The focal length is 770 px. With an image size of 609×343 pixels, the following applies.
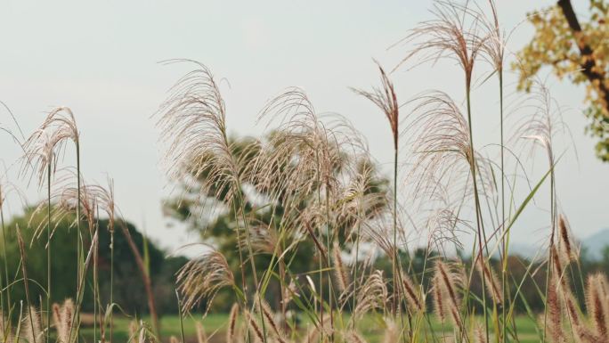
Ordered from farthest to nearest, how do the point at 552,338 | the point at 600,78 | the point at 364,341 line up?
the point at 600,78 → the point at 552,338 → the point at 364,341

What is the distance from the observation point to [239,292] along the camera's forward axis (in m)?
3.34

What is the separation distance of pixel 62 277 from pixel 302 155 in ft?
103

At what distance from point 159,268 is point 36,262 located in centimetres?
2095

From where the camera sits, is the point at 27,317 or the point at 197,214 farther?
the point at 27,317

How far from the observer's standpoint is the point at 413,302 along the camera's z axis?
11.1 feet

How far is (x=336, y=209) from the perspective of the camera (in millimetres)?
3441

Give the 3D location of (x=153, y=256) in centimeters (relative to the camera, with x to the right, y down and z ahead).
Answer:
(-963, 539, 4916)

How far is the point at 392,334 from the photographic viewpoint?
190 centimetres

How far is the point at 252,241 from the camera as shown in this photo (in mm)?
4082

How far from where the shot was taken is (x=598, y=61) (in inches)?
526

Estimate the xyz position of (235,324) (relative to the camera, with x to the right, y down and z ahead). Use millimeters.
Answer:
(-324, 718, 3615)

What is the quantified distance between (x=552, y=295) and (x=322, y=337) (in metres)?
0.95

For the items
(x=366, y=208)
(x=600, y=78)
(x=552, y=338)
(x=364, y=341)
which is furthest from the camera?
(x=600, y=78)

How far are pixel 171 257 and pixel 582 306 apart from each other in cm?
226

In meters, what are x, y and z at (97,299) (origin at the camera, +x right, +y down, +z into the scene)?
(-0.92, 0.57, 3.43)

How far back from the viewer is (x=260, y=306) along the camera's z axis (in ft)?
9.64

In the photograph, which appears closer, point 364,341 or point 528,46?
point 364,341

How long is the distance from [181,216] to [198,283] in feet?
104

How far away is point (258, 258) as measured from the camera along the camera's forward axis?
33344 millimetres

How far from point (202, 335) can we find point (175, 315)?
64242 millimetres

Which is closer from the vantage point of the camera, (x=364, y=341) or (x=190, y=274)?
(x=364, y=341)

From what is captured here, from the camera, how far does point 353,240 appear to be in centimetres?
388
